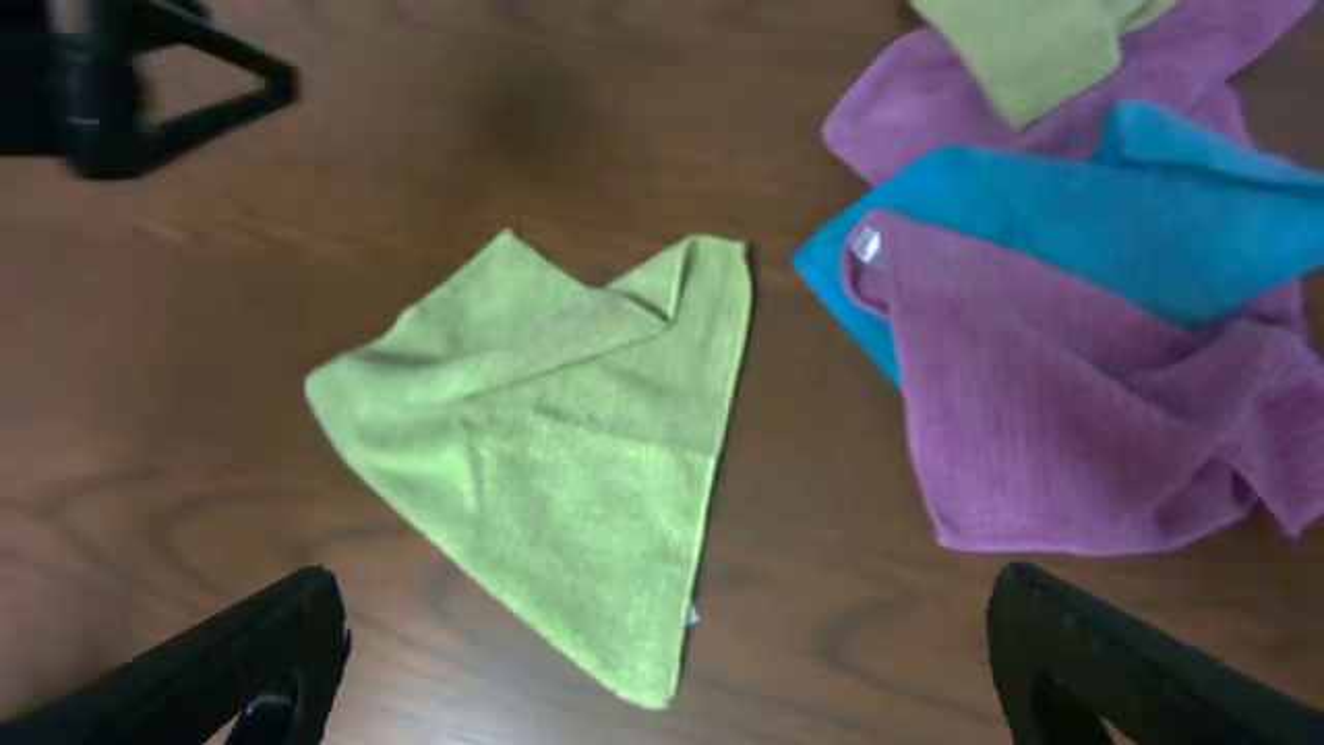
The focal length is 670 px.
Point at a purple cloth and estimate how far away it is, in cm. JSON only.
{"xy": [1105, 435], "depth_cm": 35.1}
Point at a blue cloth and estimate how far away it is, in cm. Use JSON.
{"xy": [1180, 220], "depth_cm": 38.0}
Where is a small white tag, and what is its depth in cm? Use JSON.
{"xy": [865, 245], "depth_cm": 42.6}
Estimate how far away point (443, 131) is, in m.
0.535
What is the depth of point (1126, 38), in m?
0.431
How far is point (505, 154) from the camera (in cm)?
51.8
